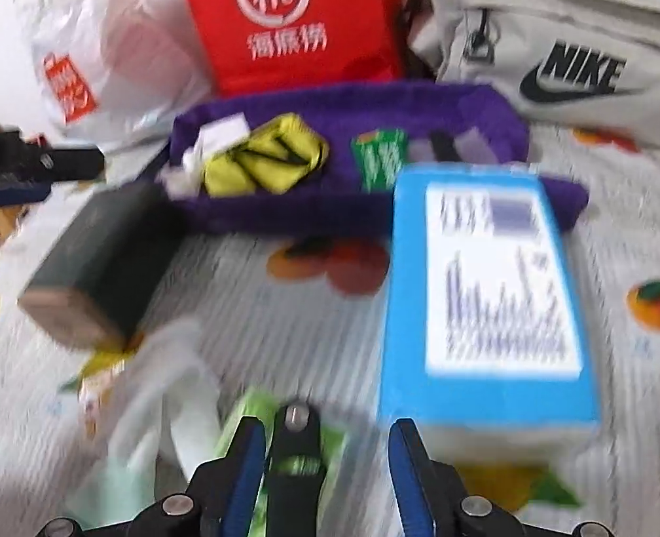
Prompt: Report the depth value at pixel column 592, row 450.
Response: Estimated at 15.5cm.

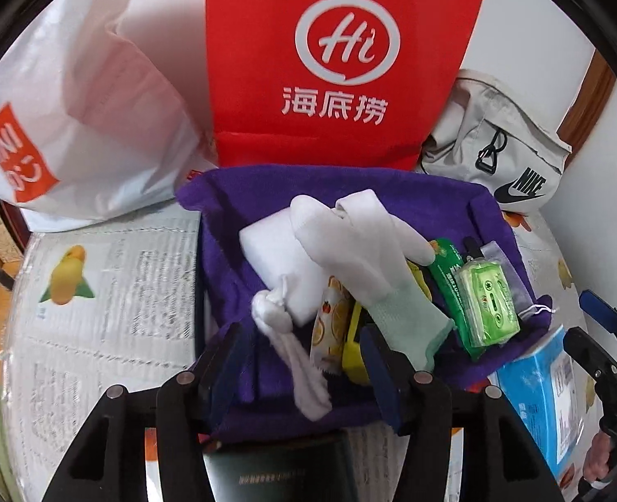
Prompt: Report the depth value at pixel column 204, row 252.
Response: Estimated at 16.3cm.

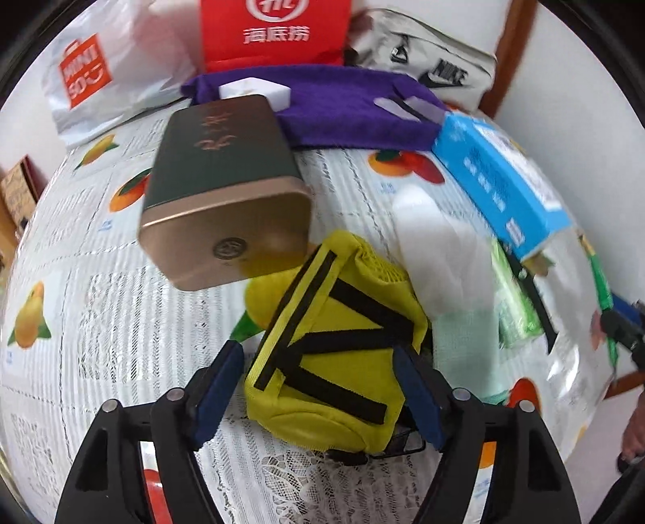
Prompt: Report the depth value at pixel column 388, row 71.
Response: Estimated at 29.9cm.

